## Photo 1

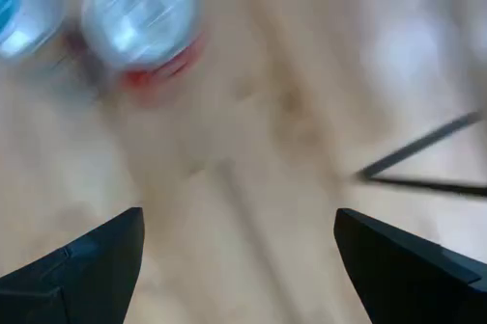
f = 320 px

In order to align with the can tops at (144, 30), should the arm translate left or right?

left

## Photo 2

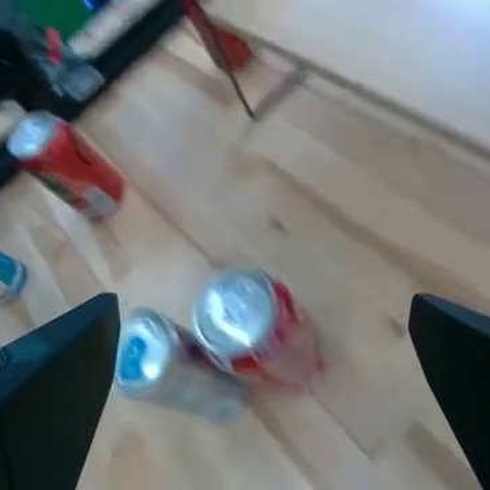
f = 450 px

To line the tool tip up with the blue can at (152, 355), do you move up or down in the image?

down

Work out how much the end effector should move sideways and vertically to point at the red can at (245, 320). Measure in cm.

left by 0.4 centimeters / down by 7.7 centimeters

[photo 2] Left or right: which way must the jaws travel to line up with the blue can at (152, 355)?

left

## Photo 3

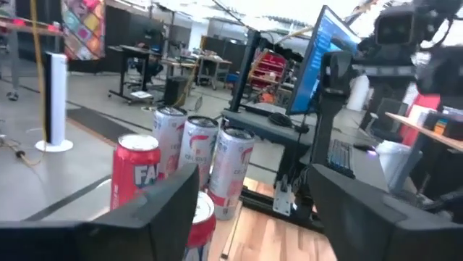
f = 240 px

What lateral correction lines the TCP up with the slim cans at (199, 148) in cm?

left by 6.6 centimeters

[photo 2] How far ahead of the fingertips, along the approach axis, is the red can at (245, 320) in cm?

12.9 centimeters

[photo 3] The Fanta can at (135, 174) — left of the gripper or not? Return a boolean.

true

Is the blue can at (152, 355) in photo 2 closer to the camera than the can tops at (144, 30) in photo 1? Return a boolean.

false

